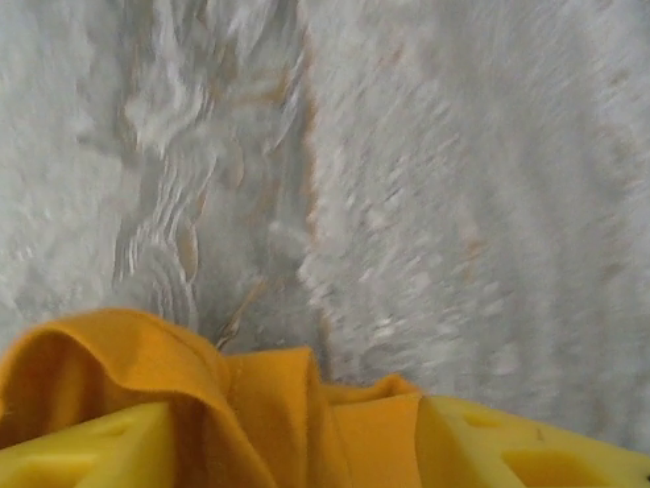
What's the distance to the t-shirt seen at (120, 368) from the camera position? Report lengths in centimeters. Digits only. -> 8.7
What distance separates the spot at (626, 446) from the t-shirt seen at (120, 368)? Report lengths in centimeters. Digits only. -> 15.2
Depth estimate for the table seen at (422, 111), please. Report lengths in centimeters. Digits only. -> 16.6
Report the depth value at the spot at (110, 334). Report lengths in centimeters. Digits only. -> 9.0
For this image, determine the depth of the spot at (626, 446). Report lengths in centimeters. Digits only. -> 16.2
